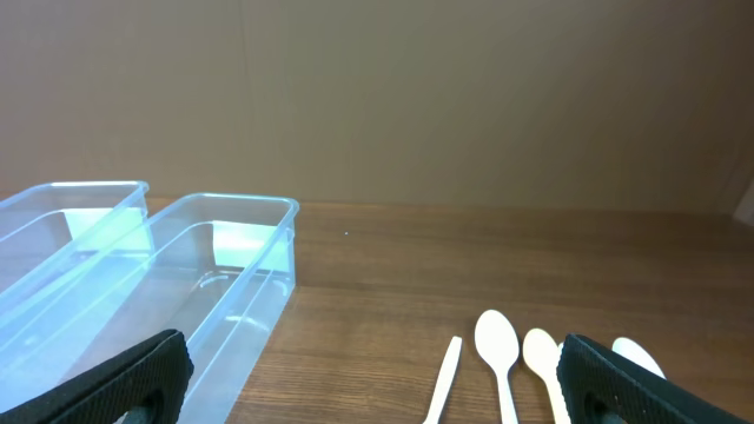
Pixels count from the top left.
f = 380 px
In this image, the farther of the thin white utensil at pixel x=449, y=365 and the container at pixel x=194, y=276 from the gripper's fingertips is the container.
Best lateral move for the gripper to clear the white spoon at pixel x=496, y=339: left.
